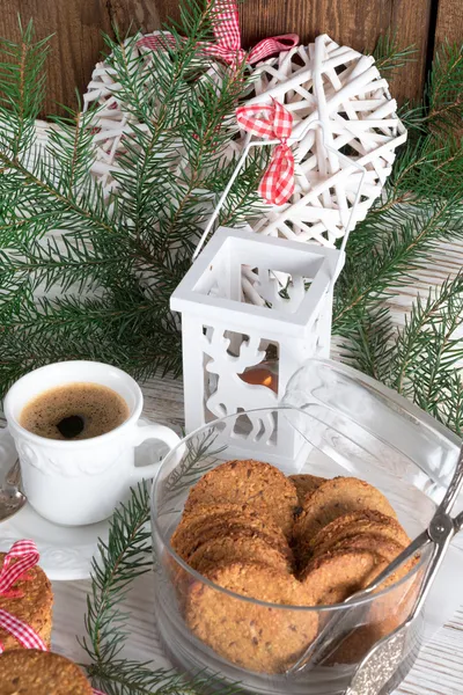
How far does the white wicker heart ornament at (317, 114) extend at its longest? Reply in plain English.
That's around 20.5 cm.
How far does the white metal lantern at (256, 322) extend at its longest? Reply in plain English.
That's around 19.8 cm.
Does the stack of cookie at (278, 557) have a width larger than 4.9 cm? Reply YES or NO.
YES
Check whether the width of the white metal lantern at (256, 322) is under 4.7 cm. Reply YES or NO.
NO
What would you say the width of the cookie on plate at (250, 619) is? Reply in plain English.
That'd be about 6.3 cm.
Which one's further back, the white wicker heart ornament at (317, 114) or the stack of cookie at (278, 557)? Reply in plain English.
the white wicker heart ornament
